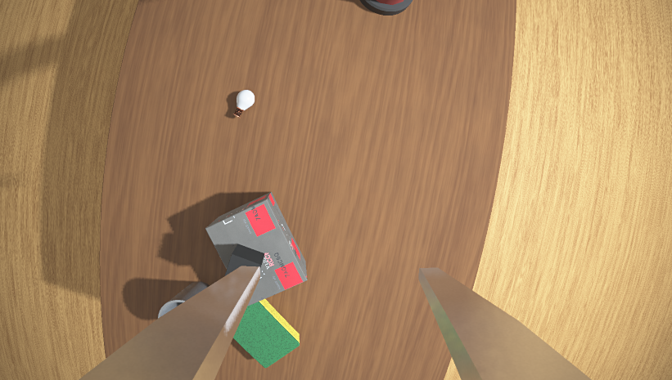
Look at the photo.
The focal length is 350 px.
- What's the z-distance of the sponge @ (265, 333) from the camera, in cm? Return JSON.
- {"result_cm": 48.1}
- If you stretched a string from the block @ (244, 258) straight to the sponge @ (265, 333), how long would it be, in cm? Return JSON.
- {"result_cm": 17.3}
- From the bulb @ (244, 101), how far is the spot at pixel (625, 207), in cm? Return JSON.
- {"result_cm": 173.8}
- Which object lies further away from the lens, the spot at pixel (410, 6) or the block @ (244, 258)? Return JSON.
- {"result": "spot at pixel (410, 6)"}
